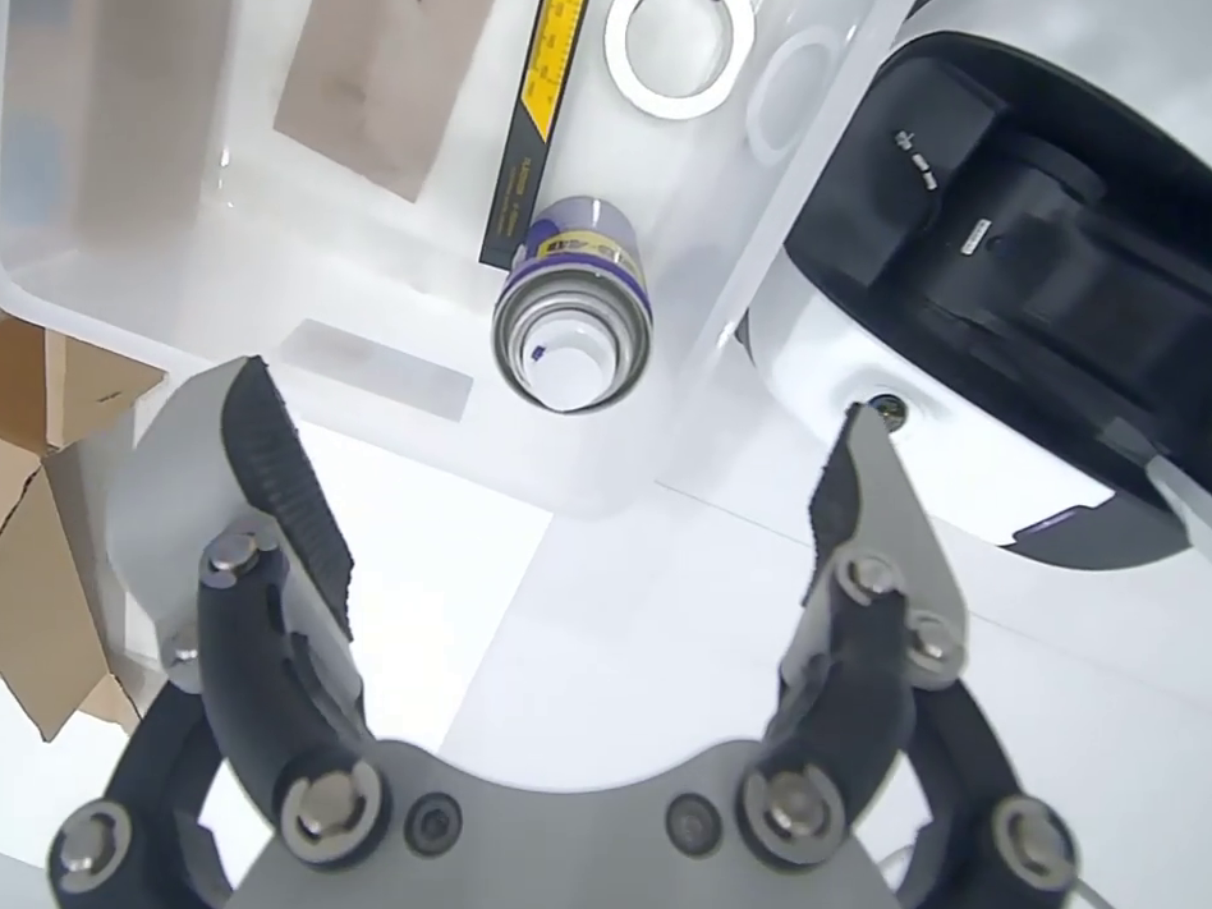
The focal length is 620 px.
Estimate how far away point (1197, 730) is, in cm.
133.3
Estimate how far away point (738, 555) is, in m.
1.16
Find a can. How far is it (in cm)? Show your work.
Location: (573, 304)
Edges: (496, 305), (650, 305)
Apparent size = 650 - 496 = 154 px
True size ~ 4.0 cm
Distance from the camera = focal length * true size / apparent size = 620 * 4.0 / 154 = 16.1 cm
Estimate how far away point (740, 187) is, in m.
0.23
